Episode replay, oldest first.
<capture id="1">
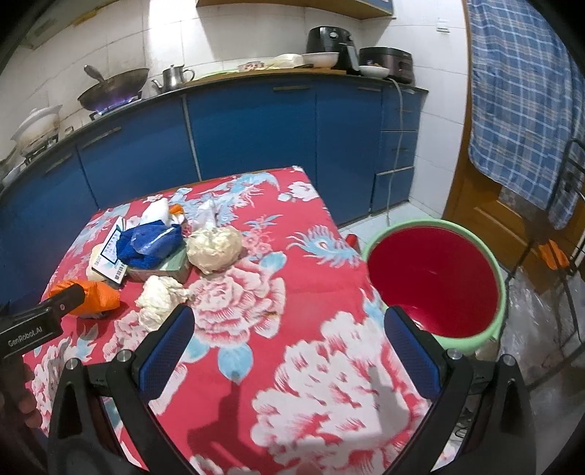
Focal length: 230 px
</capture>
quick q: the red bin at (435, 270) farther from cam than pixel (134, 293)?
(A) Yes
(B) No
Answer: (A) Yes
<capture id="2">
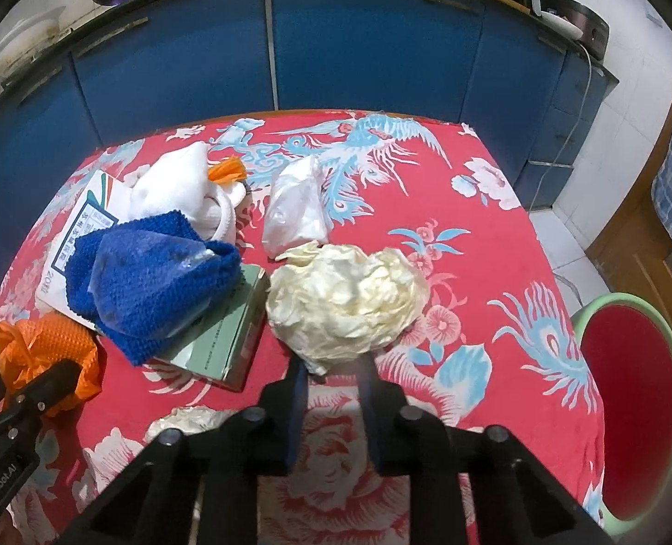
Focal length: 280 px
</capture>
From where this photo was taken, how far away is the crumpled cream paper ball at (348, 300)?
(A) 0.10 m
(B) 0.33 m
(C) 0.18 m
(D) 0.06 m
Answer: (A) 0.10 m
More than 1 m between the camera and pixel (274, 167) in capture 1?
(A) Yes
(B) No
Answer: (B) No
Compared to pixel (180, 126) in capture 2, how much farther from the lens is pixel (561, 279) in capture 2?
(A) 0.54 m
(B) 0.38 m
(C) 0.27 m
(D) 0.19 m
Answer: (A) 0.54 m
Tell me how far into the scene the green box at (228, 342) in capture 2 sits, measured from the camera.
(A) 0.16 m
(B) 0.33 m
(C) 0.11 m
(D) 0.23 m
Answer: (C) 0.11 m
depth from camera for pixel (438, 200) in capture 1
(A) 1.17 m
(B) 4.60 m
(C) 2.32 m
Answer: (A) 1.17 m
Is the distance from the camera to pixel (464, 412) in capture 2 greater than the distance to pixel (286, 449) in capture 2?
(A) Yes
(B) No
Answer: (A) Yes
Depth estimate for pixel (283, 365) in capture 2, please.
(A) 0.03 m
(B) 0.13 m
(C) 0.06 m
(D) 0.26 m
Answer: (B) 0.13 m
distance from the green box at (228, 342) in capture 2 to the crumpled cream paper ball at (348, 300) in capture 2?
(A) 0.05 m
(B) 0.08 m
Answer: (A) 0.05 m
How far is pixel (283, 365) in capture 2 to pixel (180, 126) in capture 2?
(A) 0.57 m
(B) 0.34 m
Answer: (B) 0.34 m
